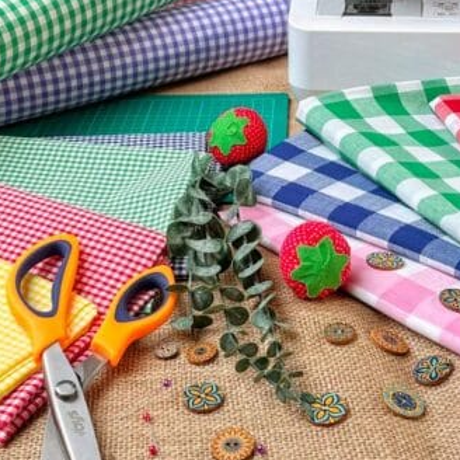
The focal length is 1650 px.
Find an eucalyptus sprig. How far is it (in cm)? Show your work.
Location: (230, 274)
Opposite edges: (194, 161), (283, 400)
Span in pixels = √((283 − 194)² + (400 − 161)²) = 255 px
True span ≈ 17.9 cm
Distance from the camera = focal length × true span ÷ span in pixels = 1650 × 17.9 ÷ 255 = 115.8 cm
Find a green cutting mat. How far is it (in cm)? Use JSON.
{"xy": [156, 117], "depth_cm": 144.9}
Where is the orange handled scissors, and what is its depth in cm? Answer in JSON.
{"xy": [75, 382], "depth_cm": 104.5}
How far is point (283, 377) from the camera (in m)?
1.064
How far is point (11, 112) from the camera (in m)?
1.441
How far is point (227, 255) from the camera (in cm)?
117.6
